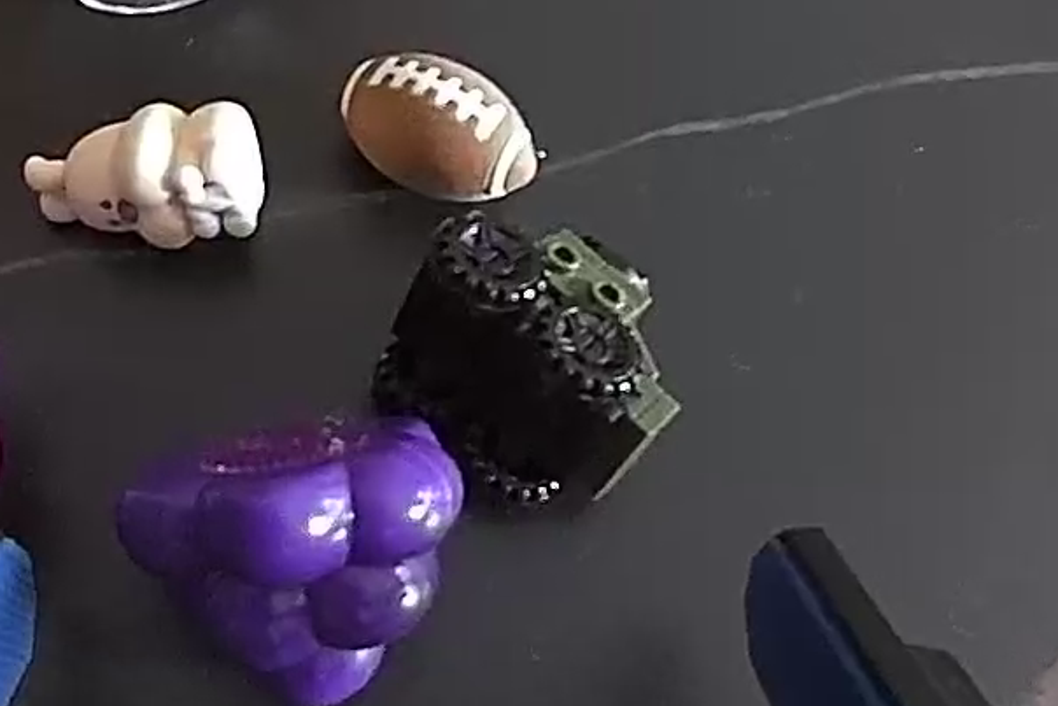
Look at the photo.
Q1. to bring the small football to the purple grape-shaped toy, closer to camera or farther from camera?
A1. closer

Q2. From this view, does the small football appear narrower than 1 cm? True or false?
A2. false

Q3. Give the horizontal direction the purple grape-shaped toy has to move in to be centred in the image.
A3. right

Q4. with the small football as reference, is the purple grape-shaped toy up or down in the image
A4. down

